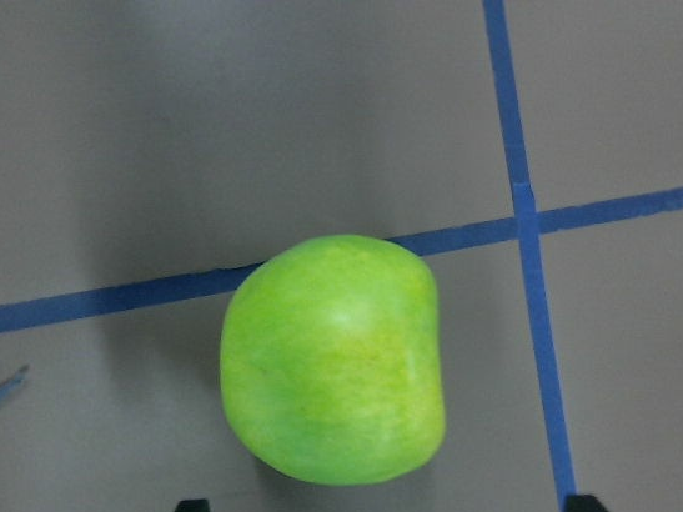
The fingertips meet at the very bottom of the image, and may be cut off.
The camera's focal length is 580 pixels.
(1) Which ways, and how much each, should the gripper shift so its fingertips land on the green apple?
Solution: 14 millimeters left / 32 millimeters up / 6 millimeters forward
